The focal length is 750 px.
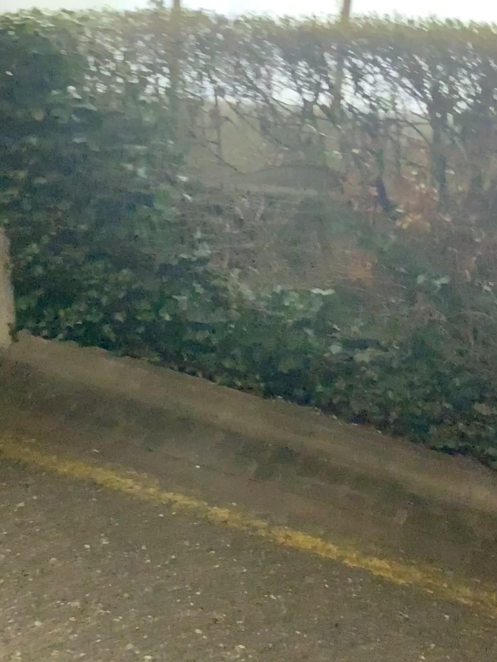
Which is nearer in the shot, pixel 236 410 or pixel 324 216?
pixel 324 216

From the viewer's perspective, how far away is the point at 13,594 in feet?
6.54

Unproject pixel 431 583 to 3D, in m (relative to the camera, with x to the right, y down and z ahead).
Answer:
(0.55, 0.76, 2.24)

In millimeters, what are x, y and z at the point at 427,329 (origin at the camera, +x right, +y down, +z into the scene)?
(647, -5, 2720)

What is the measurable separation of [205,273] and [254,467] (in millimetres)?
825

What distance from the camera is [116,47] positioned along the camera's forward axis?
267cm

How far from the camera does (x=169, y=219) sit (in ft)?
9.68

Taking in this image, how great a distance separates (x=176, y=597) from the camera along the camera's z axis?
6.73 feet

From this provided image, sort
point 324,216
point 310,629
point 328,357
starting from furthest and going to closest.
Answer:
point 328,357 → point 324,216 → point 310,629

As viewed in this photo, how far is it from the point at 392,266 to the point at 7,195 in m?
1.62

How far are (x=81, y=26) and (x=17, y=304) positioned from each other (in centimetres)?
125

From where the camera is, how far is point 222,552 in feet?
7.43

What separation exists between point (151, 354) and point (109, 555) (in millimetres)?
1178

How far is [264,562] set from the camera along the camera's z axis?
88.4 inches

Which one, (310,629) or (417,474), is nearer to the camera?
(310,629)

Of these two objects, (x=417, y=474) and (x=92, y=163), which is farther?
(x=92, y=163)

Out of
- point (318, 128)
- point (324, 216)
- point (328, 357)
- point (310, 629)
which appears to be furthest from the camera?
point (328, 357)

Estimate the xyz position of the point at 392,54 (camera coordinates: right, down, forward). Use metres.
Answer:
(0.44, -0.85, 2.34)

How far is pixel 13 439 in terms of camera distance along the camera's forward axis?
107 inches

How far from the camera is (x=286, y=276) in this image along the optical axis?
293 cm

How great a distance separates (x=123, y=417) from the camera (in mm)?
2958

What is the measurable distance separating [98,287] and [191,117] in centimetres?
82

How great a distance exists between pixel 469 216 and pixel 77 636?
1805 mm
